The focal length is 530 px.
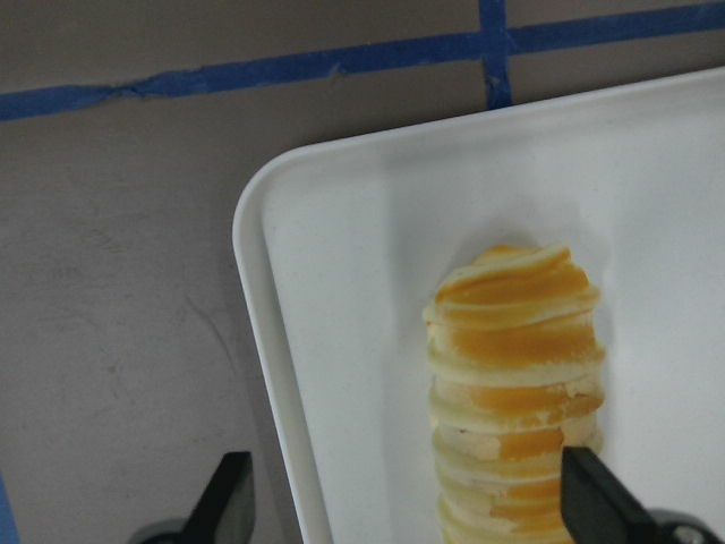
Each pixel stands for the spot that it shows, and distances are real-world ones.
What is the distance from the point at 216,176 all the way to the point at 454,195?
95 millimetres

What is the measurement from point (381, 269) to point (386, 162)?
4.3 centimetres

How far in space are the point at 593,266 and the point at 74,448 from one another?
0.237 meters

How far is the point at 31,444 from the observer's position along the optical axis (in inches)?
9.08

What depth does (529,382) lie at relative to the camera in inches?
7.22

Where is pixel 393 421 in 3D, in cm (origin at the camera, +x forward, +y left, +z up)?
(23.0, -1.3, -6.5)

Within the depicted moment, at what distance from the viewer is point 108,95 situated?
0.203 metres

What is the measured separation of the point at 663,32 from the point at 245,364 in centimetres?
21.3

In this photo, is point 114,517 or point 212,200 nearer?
point 212,200

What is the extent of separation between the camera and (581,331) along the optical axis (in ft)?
0.623

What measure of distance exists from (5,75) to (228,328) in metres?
0.130

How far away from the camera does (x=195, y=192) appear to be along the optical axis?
0.211 m

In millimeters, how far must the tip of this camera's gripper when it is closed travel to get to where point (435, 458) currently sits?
55

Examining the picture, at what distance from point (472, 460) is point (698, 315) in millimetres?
117

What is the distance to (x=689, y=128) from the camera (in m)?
0.207

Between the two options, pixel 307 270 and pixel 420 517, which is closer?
pixel 307 270

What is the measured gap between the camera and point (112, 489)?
0.773 ft

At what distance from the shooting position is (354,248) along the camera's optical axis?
0.214 metres

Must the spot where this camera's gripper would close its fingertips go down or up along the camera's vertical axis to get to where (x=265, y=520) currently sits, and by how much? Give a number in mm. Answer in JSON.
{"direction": "down", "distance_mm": 56}

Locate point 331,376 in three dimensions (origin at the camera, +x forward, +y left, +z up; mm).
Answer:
(225, 14, -45)

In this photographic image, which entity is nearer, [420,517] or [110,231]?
[110,231]

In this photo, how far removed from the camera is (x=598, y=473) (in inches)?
5.03

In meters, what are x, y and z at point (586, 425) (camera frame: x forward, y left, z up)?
(0.194, -0.082, -0.057)

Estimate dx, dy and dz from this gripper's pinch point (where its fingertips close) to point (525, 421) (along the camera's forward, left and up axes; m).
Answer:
(0.025, -0.044, 0.005)

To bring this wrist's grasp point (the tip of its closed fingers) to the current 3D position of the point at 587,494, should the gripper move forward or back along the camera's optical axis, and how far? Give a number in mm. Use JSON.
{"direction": "back", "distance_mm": 31}
